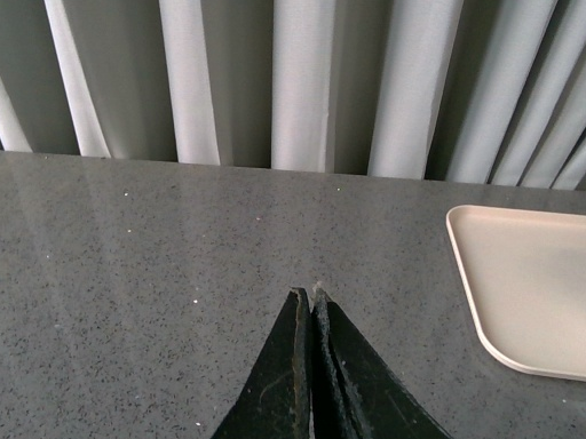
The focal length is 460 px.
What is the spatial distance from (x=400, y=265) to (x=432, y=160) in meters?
0.239

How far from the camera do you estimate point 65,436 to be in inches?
11.75

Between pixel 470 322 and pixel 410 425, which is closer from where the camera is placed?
pixel 410 425

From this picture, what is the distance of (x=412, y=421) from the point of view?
0.214 feet

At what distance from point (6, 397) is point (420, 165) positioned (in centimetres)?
51.0

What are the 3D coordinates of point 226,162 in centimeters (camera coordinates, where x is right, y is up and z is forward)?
(-9.2, 7.8, 61.9)

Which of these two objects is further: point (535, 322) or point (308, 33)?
point (308, 33)

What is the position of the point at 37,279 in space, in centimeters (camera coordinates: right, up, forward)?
(-24.3, -5.7, 41.8)

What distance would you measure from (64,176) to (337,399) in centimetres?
59.1

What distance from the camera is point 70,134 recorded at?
2.074 ft

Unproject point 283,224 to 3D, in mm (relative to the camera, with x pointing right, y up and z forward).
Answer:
(-11, -6, 511)

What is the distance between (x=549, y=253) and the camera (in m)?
0.494

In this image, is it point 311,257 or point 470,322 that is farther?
point 311,257

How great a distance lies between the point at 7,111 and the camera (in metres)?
0.574

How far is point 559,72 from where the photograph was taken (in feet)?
1.636

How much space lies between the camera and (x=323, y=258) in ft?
1.528

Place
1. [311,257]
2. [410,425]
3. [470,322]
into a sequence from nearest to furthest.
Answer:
[410,425], [470,322], [311,257]

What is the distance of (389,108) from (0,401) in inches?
19.23

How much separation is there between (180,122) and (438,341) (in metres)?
0.398

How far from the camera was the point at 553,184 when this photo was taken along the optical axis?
610 mm

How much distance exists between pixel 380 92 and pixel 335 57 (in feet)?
0.271

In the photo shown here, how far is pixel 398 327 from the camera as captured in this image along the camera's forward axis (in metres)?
0.397

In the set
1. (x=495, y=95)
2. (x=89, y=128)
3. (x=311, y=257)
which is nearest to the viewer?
(x=311, y=257)
